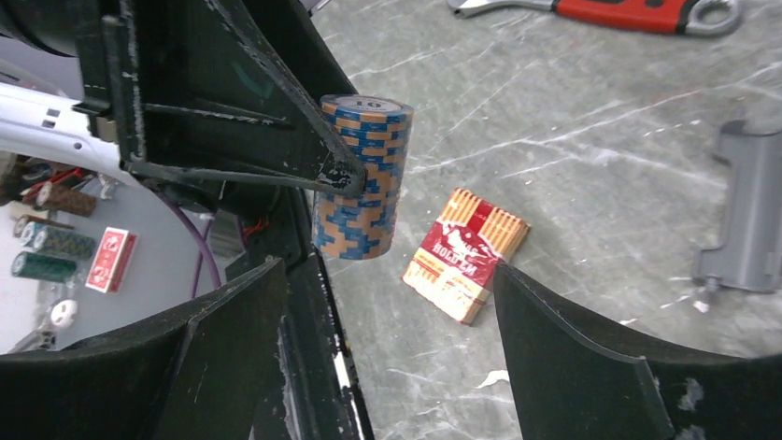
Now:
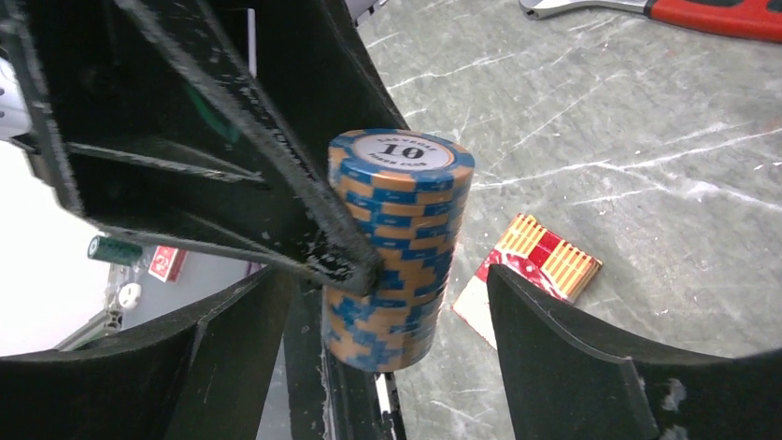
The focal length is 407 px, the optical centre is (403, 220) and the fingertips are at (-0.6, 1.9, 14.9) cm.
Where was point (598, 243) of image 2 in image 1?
[526, 209]
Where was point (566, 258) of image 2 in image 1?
[499, 222]
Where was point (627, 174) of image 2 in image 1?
[546, 147]
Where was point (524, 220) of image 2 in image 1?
[461, 193]
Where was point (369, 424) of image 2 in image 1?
[329, 401]
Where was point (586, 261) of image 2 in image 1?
[516, 223]
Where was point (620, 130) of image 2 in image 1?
[539, 110]
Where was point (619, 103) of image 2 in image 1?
[537, 87]
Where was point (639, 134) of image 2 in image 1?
[554, 112]
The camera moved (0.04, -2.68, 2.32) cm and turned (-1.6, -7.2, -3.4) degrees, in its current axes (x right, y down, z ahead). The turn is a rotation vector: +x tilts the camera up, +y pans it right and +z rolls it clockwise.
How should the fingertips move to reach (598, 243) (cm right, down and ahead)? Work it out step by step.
Match in image 1: (526, 209)
Lens distortion: small
Without the rotation = (526, 209) rotated by (1.6, 7.2, 3.4) degrees = (585, 206)
Shift in y = 206 − 243 = -37 px
Pixels from centre = 206 − 220 = -14 px
Depth = (focal length × move down − pixels from centre × move ahead) ÷ shift = (407 × (-2.68) − (-14) × 2.32) ÷ (-37) = (-1090.76 − (-32.48)) ÷ (-37) = -1058.28 ÷ (-37) = 28.6 cm
Right of the camera = (x − centre x) × depth ÷ focal length = (598 − 403) × 28.6 ÷ 407 = 13.7 cm
Down from the camera = (y − centre y) × depth ÷ focal length = (243 − 220) × 28.6 ÷ 407 = 1.6 cm
Offset = (right, down, depth) − fingertips = (13.7, 1.6, 28.6) − (-0.6, 1.9, 14.9) = (14.3, -0.3, 13.7) cm
Would the fingertips close on that exact spot? no
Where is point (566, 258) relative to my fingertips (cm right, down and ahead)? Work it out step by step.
Match in image 1: (499, 222)
Lens distortion: small
Without the rotation = (499, 222) rotated by (1.6, 7.2, 3.4) degrees = (555, 218)
Shift in y = 218 − 258 = -40 px
Pixels from centre = 218 − 220 = -2 px
Depth = (focal length × move down − pixels from centre × move ahead) ÷ shift = (407 × (-2.68) − (-2) × 2.32) ÷ (-40) = (-1090.76 − (-4.64)) ÷ (-40) = -1086.12 ÷ (-40) = 27.2 cm
Right of the camera = (x − centre x) × depth ÷ focal length = (566 − 403) × 27.2 ÷ 407 = 10.9 cm
Down from the camera = (y − centre y) × depth ÷ focal length = (258 − 220) × 27.2 ÷ 407 = 2.5 cm
Offset = (right, down, depth) − fingertips = (10.9, 2.5, 27.2) − (-0.6, 1.9, 14.9) = (11.5, 0.6, 12.3) cm
Would the fingertips close on that exact spot? no
